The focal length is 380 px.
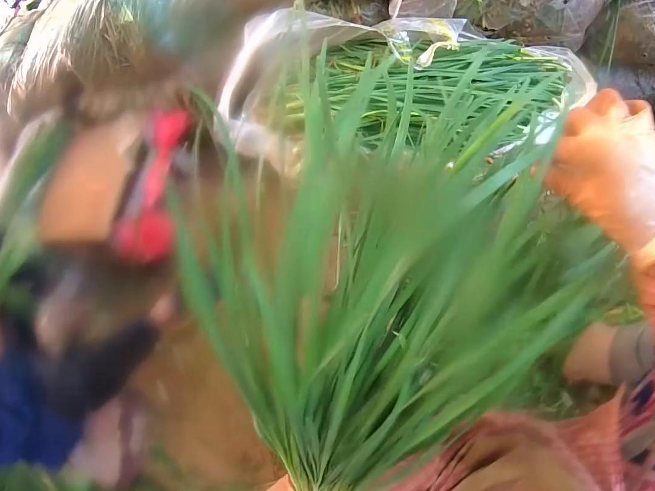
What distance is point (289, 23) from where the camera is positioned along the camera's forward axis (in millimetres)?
541

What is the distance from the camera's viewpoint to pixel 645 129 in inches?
6.74

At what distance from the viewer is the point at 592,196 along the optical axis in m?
0.19

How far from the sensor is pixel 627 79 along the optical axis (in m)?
0.66

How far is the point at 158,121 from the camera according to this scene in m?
0.94

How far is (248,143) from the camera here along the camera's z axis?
59.8cm

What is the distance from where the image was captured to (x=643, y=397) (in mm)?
331

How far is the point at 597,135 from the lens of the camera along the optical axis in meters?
0.18
